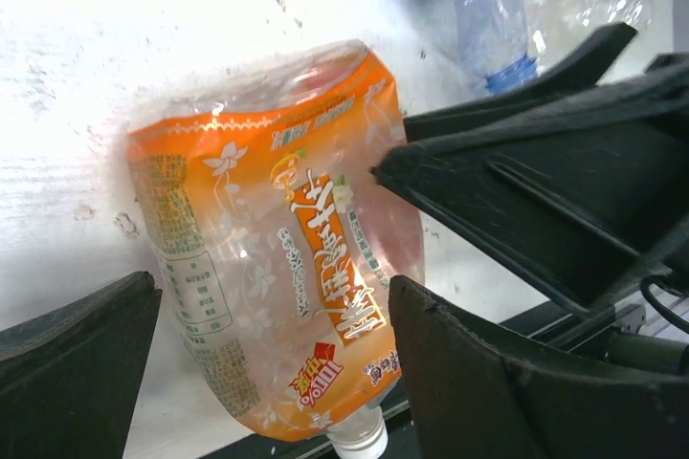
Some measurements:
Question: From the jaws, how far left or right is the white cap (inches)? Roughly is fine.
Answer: I'd say 2 inches right.

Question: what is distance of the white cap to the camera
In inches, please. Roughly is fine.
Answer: About 8 inches.

